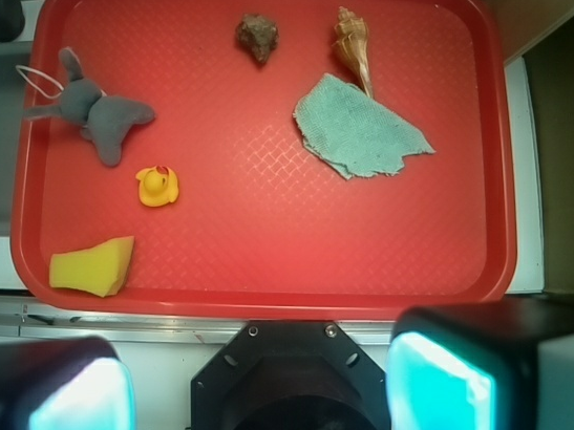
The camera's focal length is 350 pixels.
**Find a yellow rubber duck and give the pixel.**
(156, 186)

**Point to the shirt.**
No shirt in view, so I can't say.

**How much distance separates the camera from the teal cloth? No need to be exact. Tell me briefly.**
Depth: 29 cm.

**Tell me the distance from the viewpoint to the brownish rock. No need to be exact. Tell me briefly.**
27 cm, roughly.

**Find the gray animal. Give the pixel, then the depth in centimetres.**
(96, 114), 25 cm

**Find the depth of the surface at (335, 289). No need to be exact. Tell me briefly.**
Roughly 28 cm.

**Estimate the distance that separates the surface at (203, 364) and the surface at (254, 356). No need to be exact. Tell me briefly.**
Just about 5 cm.

